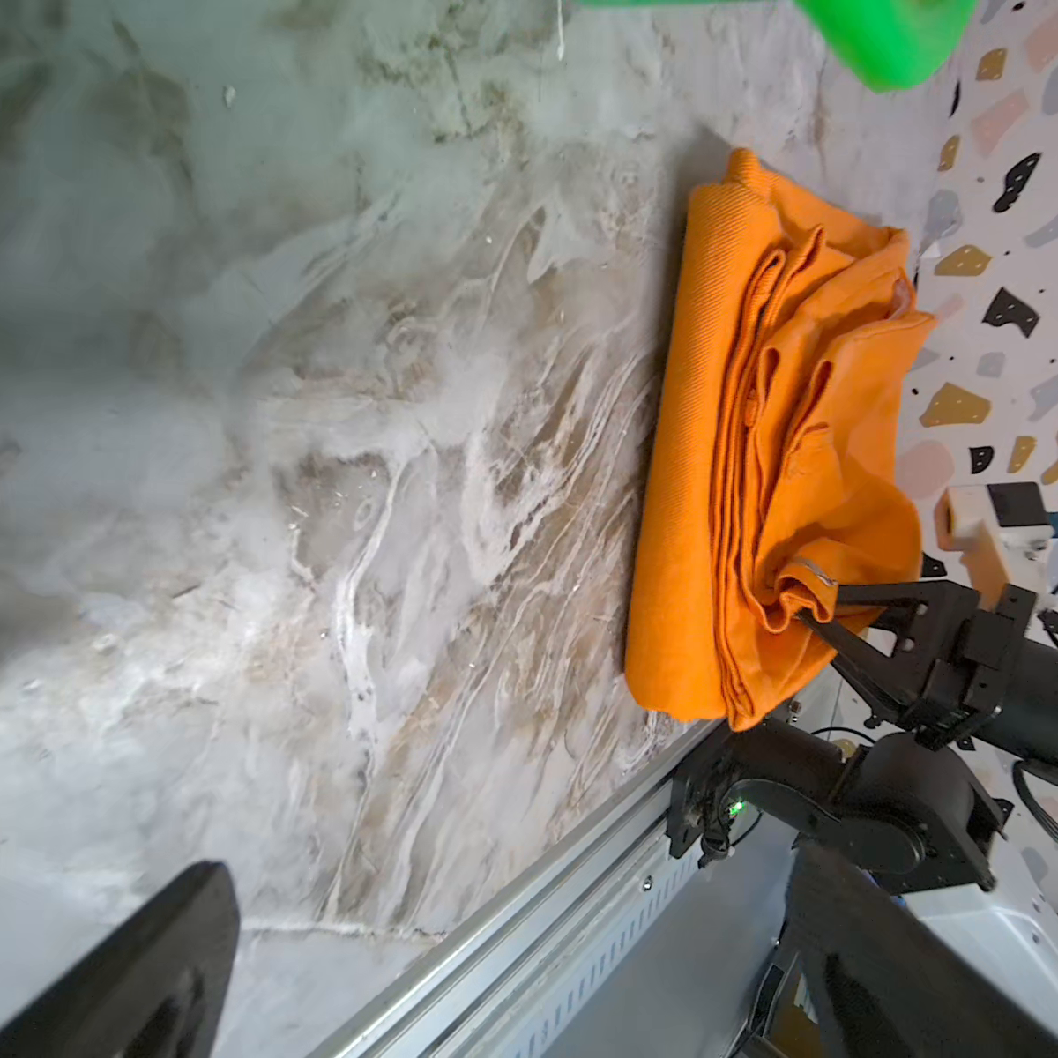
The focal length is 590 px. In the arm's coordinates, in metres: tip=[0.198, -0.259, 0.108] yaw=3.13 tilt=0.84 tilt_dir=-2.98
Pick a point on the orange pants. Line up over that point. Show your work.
Orange pants: at (733, 439)
Spot straight below the gripper: (252, 663)
Error right in the picture ≈ 0.215 m
Error up in the picture ≈ 0.028 m
Picture right, in the arm's axes = (cos(yaw), sin(yaw)) = (cos(3.13), sin(3.13)) = (-1.000, 0.012)
Picture up, in the arm's axes = (-sin(yaw), cos(yaw)) = (-0.012, -1.000)
Move = error right × picture right + error up × picture up = 0.215 × (-1.000, 0.012) + 0.028 × (-0.012, -1.000) = (-0.215, -0.025) m
Goal = tip + move = (0.198, -0.259) + (-0.215, -0.025) = (-0.017, -0.284) m
Length of the move = √((-0.215)² + (-0.025)²) = 0.216 m
Lined up before moving (within 0.02 m)? 0.216 ≥ 0.02, so no
